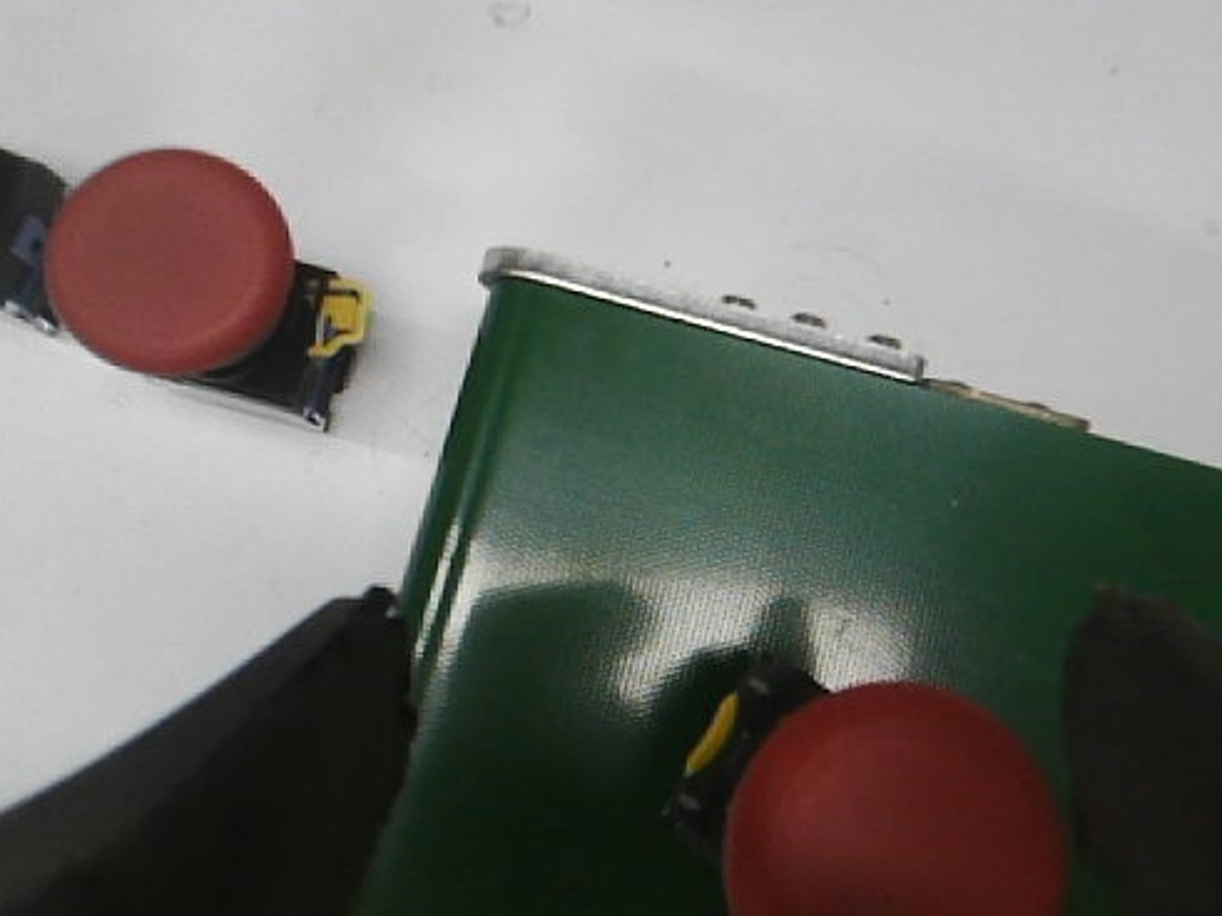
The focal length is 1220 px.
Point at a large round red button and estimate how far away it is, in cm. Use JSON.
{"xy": [170, 252], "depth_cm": 20.5}
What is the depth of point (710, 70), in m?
0.30
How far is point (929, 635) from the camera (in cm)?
21.6
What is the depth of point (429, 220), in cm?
28.9
